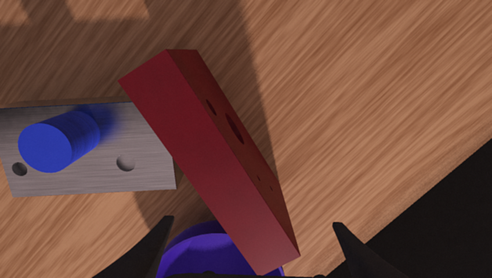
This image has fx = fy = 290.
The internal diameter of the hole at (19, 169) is 0.014 metres.
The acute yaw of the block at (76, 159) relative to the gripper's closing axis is 6°.
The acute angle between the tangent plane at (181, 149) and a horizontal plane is 0°.
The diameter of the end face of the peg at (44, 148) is 0.039 metres.
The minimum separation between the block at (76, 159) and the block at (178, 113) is 0.006 metres.
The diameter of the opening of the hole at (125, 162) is 0.018 metres.
